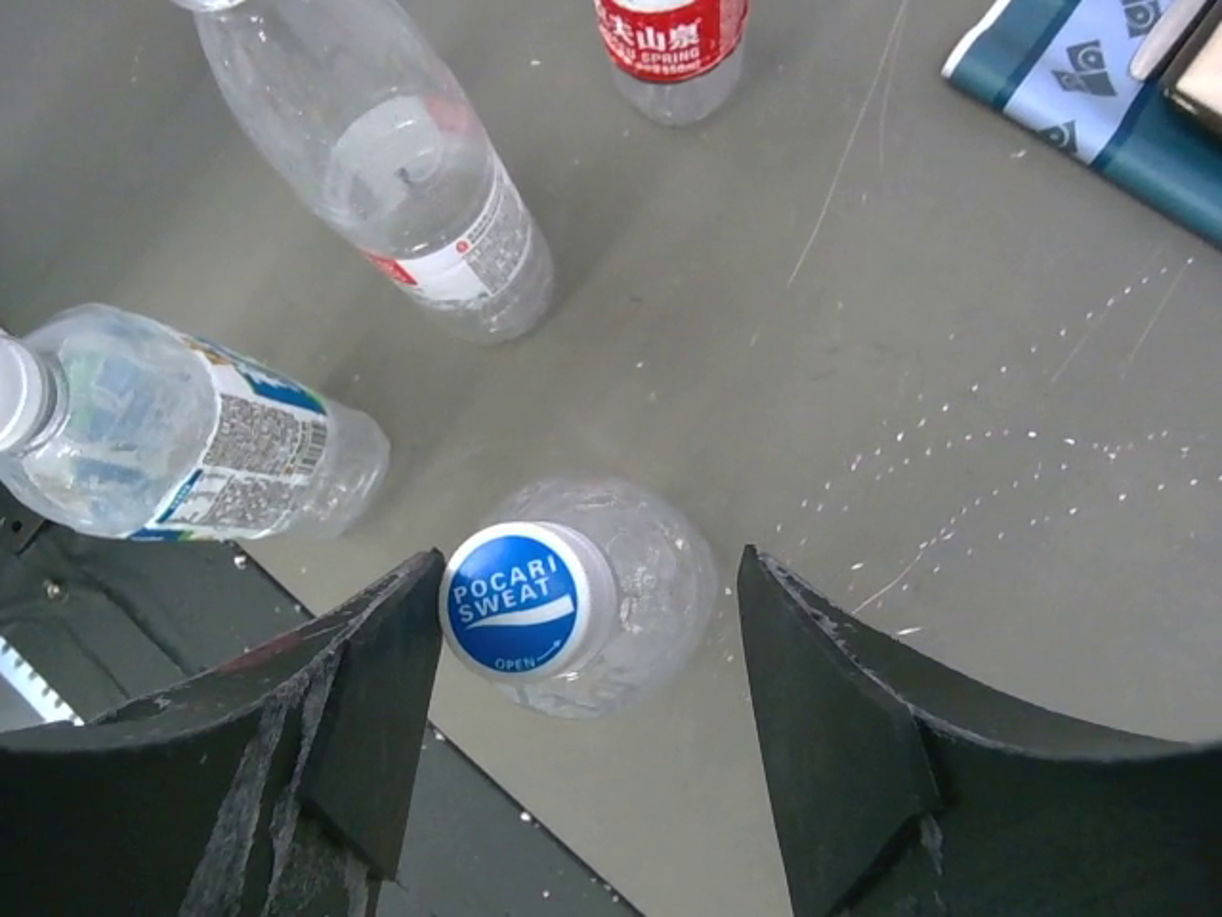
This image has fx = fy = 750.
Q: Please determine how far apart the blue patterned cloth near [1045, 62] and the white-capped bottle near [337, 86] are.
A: Approx. 314 mm.
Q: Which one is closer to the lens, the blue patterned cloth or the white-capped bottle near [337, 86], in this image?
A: The white-capped bottle.
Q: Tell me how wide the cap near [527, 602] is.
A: Approx. 33 mm.
